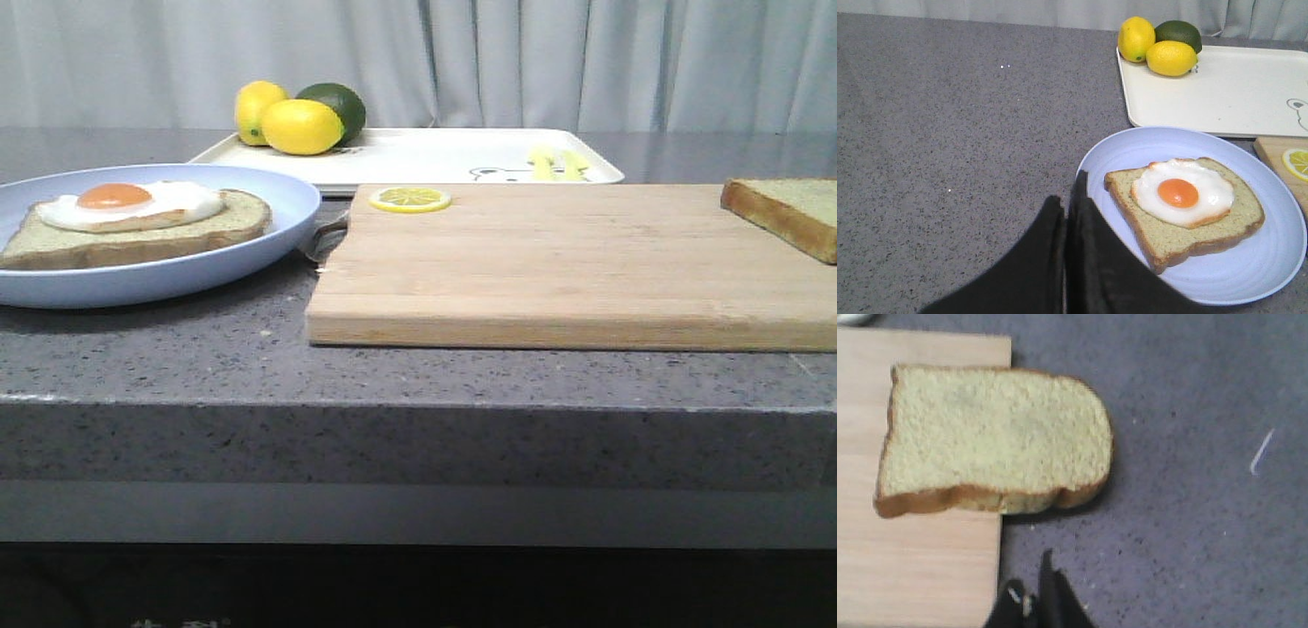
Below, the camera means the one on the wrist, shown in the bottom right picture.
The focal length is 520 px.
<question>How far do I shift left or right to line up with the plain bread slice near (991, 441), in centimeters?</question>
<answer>2.6 centimeters left or so.</answer>
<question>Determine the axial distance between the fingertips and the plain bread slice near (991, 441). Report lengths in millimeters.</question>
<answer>Approx. 208 millimeters.</answer>
